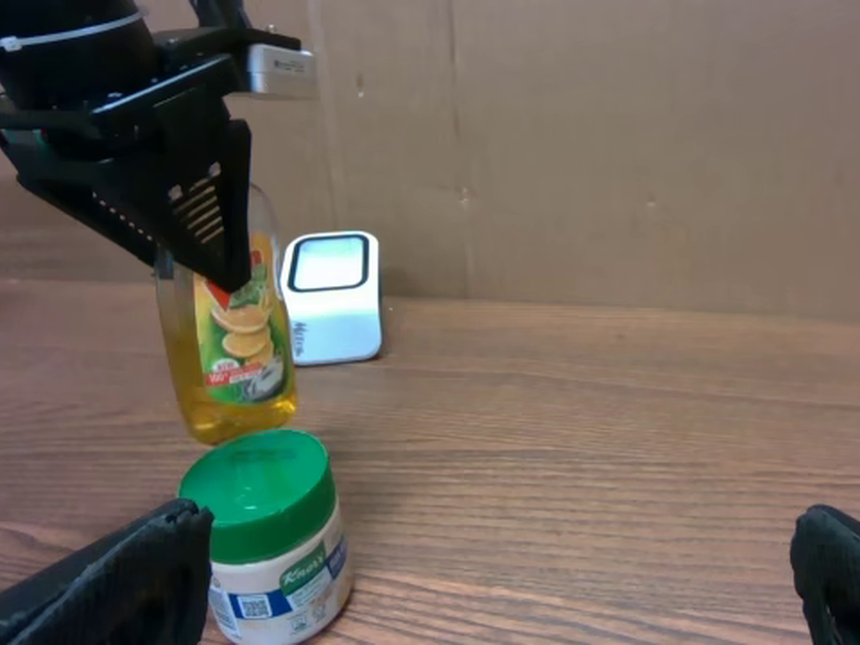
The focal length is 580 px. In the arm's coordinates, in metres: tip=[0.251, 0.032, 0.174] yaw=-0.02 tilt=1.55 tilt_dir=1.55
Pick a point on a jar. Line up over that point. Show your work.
Jar: pixel (260, 481)
Where the gripper would land: below the image
Gap right in the image ≈ -0.120 m
Gap up in the image ≈ 0.133 m
Image right, in the arm's axes = (cos(yaw), sin(yaw)) = (cos(-0.02), sin(-0.02)) = (1.000, -0.020)
Image up, in the arm's axes = (-sin(yaw), cos(yaw)) = (0.020, 1.000)
Move = gap right * image right + gap up * image up = -0.120 * (1.000, -0.020) + 0.133 * (0.020, 1.000) = (-0.117, 0.135) m
Target = tip + move = (0.251, 0.032) + (-0.117, 0.135) = (0.134, 0.167) m
Length of the move = sqrt((-0.117)^2 + 0.135^2) = 0.179 m
Lined up already (within 0.02 m)? 0.179 >= 0.02, so no
